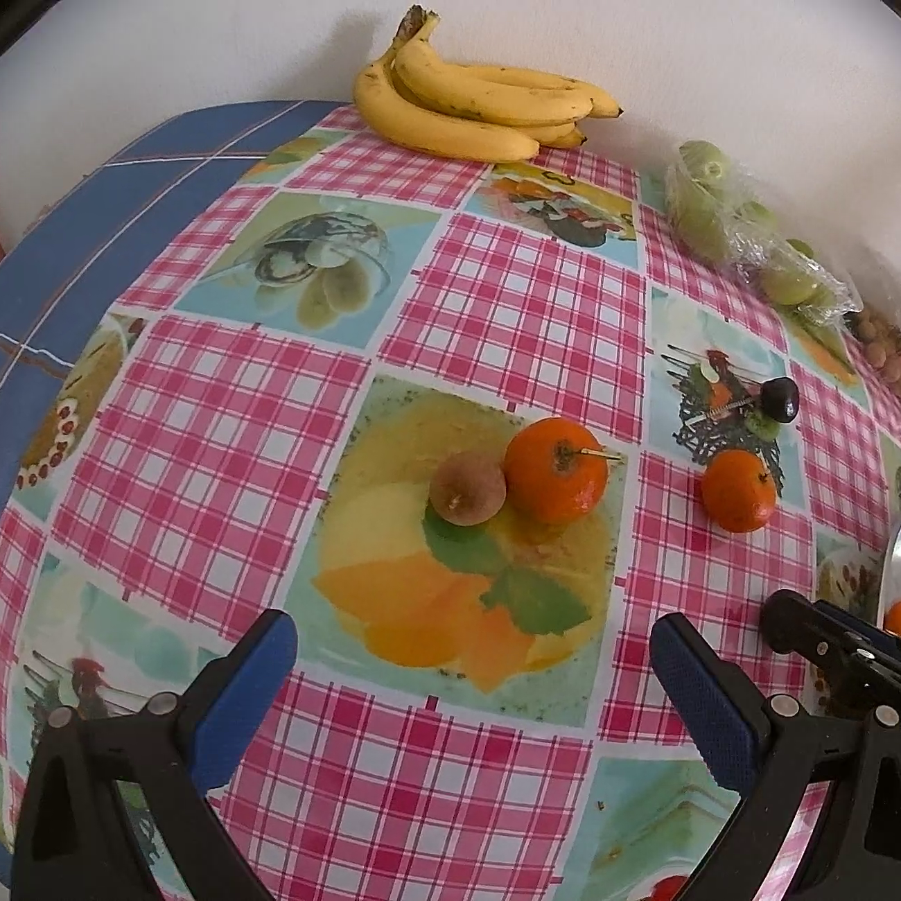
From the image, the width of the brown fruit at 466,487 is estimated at 1.0 inches.
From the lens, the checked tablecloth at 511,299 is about 8.0 inches away.
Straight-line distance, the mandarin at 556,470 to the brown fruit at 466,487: 1.2 inches.
